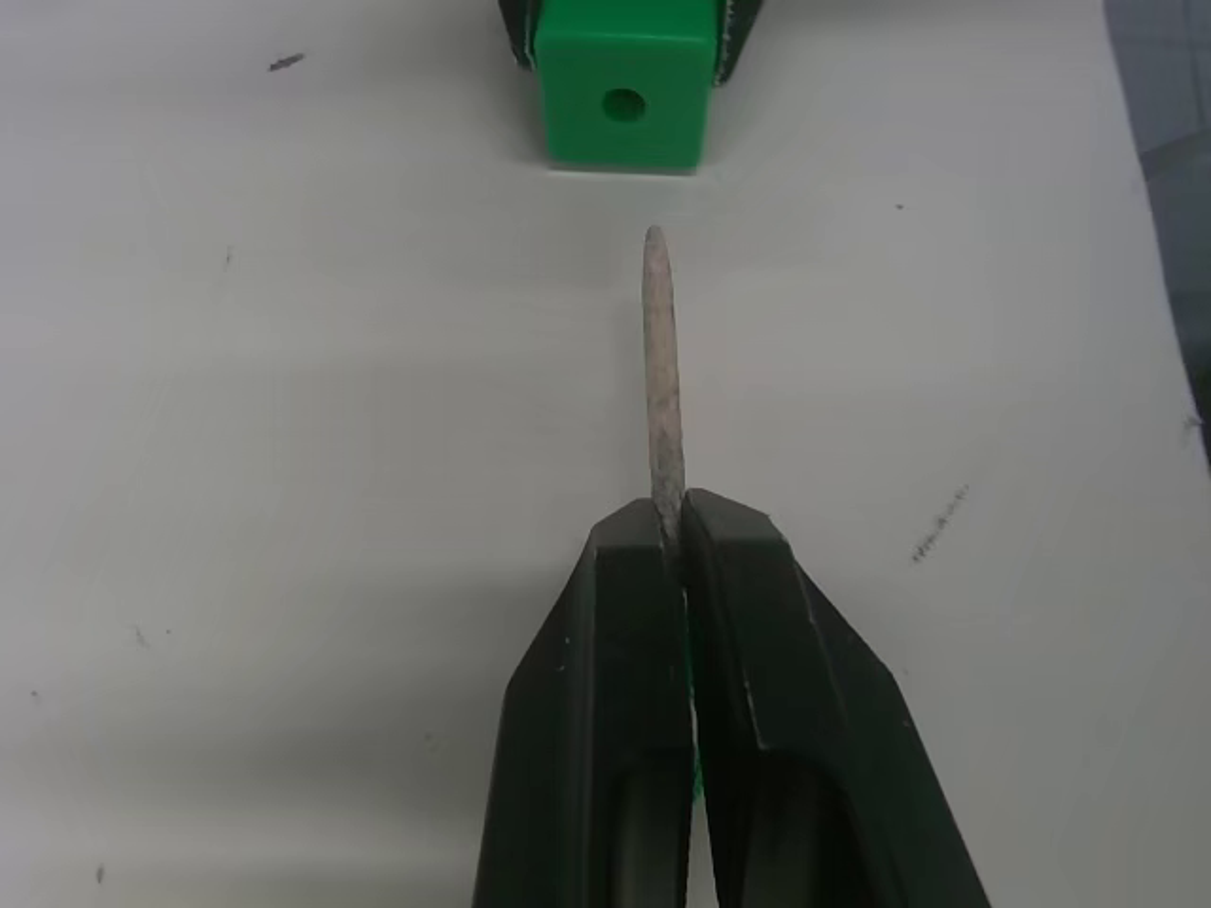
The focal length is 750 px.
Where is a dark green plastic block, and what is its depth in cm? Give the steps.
Location: (625, 67)
Endpoints: (542, 84), (710, 84)
Size in pixels = 710 - 542 = 168 px
Real size ≈ 2.7 cm
Depth = focal length * real size / size in pixels = 750 * 2.7 / 168 = 12.1 cm
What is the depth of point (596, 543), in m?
0.081
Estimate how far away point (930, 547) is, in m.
0.114
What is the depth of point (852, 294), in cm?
12.8
